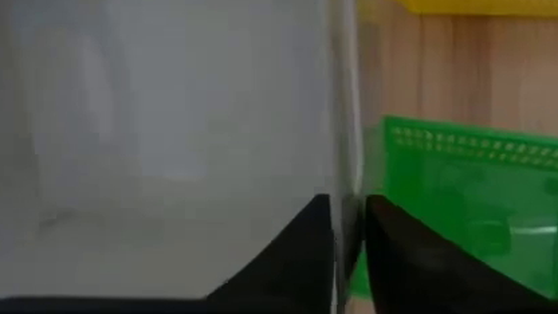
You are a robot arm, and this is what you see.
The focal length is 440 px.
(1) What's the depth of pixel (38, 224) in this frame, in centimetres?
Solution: It's 22.2 centimetres away.
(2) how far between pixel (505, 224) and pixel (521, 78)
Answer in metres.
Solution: ~0.103 metres
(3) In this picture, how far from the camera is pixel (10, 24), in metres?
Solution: Somewhere near 0.226 metres.
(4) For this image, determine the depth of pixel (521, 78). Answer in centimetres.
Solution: It's 28.9 centimetres away.
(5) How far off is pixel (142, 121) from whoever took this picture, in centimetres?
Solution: Close to 20.8 centimetres.
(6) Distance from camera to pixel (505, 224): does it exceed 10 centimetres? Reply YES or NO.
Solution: YES
